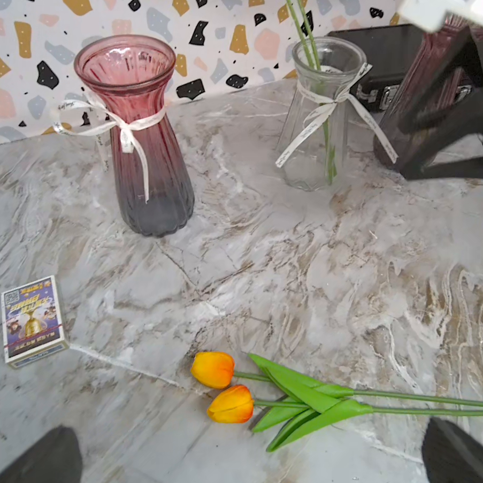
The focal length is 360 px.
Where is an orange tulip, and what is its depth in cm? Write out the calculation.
Position in the image: (231, 408)
Endpoints: (211, 404), (253, 404)
Span in pixels = 253 - 211 = 42 px
Actual span ≈ 4.1 cm
Distance from the camera = focal length * actual span / span in pixels = 360 * 4.1 / 42 = 35.1 cm
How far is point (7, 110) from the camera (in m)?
0.579
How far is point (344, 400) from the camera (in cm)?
37.0
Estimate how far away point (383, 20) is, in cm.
81.1
